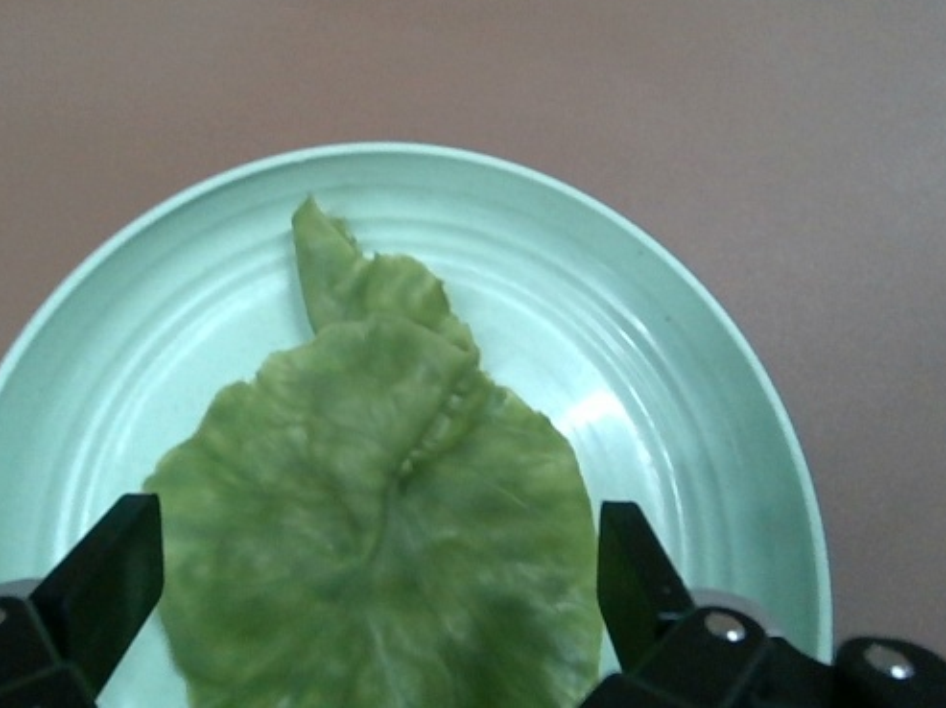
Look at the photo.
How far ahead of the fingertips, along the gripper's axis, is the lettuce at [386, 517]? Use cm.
1.3 cm.
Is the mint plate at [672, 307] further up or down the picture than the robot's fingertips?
Up.
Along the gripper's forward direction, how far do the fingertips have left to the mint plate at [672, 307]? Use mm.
46 mm.
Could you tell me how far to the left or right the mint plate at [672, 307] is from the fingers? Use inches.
Right 3.1 in.
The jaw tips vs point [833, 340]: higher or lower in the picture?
Lower.
